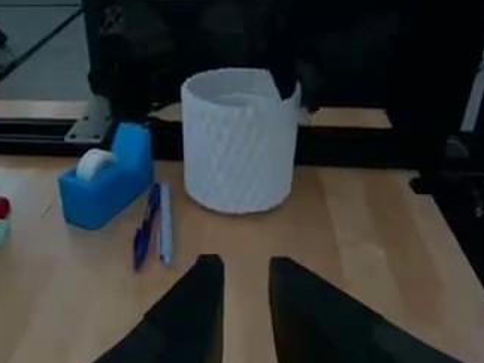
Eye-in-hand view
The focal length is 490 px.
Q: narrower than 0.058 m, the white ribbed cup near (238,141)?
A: No.
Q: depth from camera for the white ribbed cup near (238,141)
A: 0.458 m.
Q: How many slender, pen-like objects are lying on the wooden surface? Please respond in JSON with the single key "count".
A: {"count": 2}
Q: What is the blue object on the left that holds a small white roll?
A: A tape dispenser
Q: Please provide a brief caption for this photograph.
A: Robot gripper facing desk items on a wooden table
